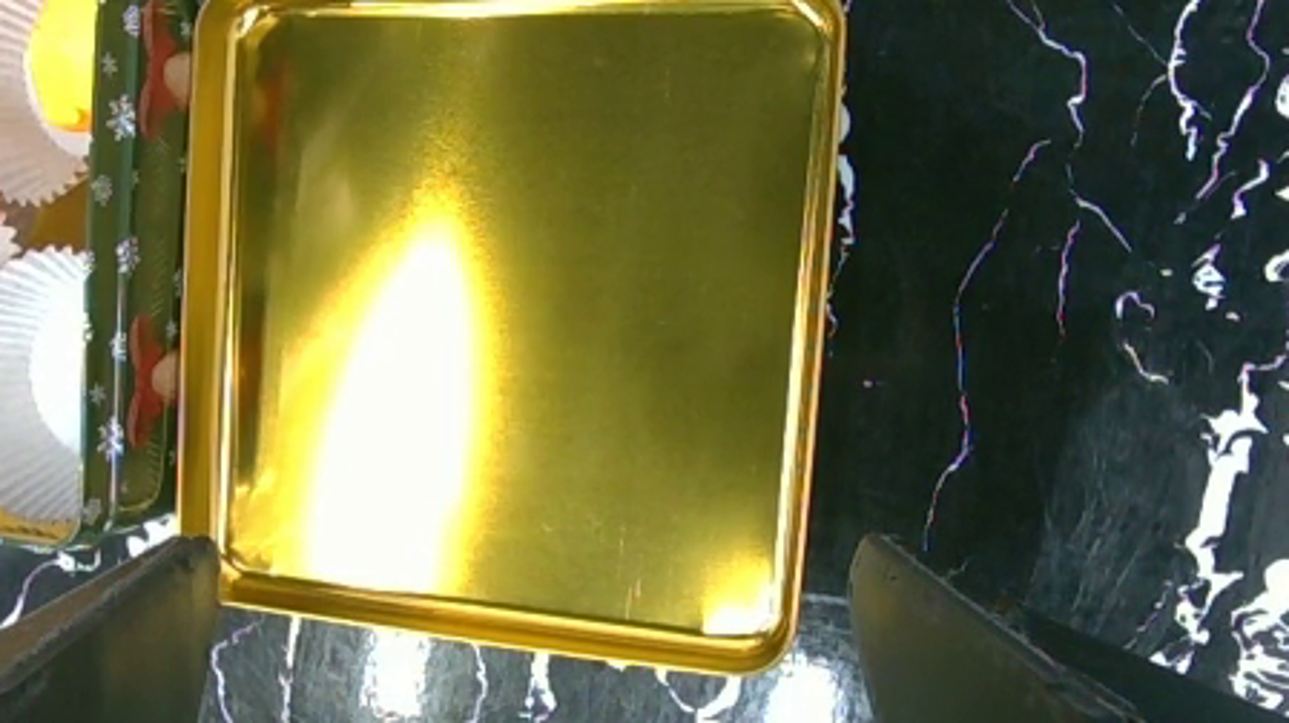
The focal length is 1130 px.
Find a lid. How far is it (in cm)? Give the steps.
Position in the image: (509, 213)
Edge pixels: (187, 293), (821, 323)
Size in the image = √((821 - 187)² + (323 - 293)²) = 635 px
True size ≈ 17.2 cm
Depth = focal length · true size / size in the image = 1130 · 17.2 / 635 = 30.6 cm
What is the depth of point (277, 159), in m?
0.318
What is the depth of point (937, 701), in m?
0.118
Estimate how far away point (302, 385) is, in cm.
32.2
